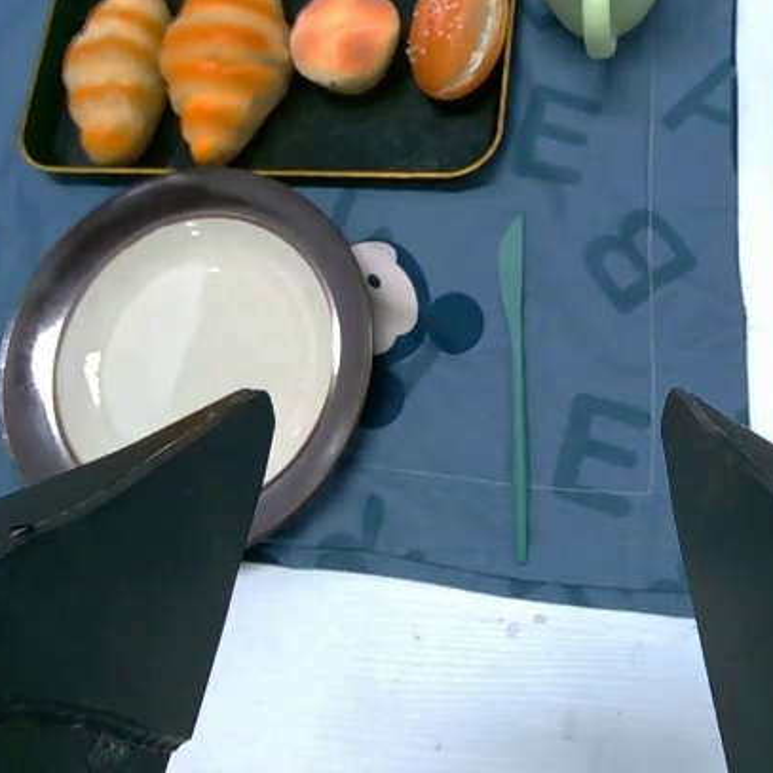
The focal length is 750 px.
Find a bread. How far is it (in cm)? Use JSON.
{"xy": [344, 35], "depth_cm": 43.1}
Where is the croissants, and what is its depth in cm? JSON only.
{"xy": [230, 23], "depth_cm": 43.3}
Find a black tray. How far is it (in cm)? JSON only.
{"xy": [382, 149], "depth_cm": 44.9}
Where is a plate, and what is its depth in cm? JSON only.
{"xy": [38, 335], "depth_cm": 43.3}
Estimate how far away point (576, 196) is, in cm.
42.1
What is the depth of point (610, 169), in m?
0.423
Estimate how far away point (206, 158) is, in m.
0.446
